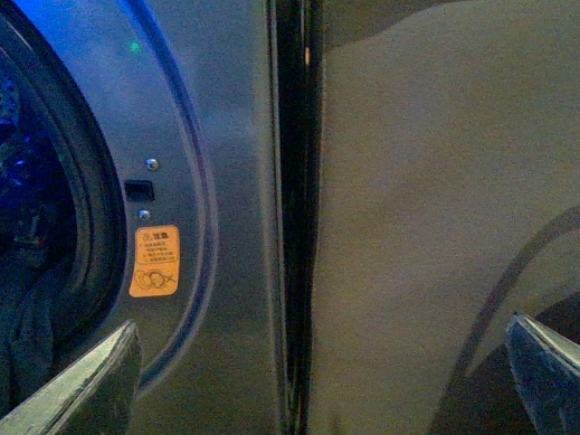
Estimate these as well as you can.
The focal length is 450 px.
Q: What's the length of the vector from the spot at column 335, row 246 to the spot at column 143, row 178 (m)? Tell me briefly.
A: It comes to 0.143 metres.
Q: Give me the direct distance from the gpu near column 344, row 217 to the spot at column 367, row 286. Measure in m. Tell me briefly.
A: This photo doesn't show any gpu.
Q: Locate a brown panel with one point.
A: column 456, row 235
Q: How far back from the lens is the spot at column 403, row 189 (m)? Tell me briefly.
A: About 0.299 metres from the camera.
